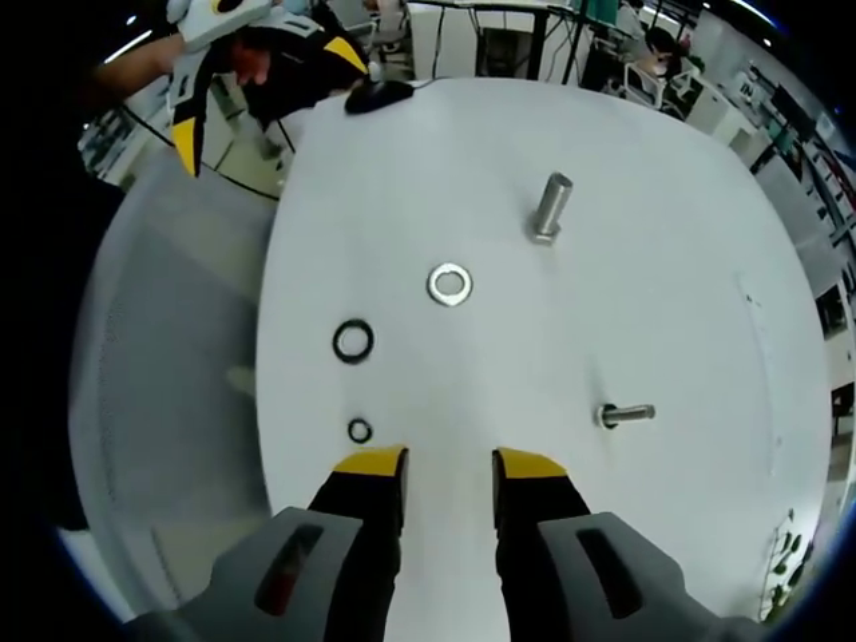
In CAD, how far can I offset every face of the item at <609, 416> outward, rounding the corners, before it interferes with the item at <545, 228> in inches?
5 inches
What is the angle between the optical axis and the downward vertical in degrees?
21 deg
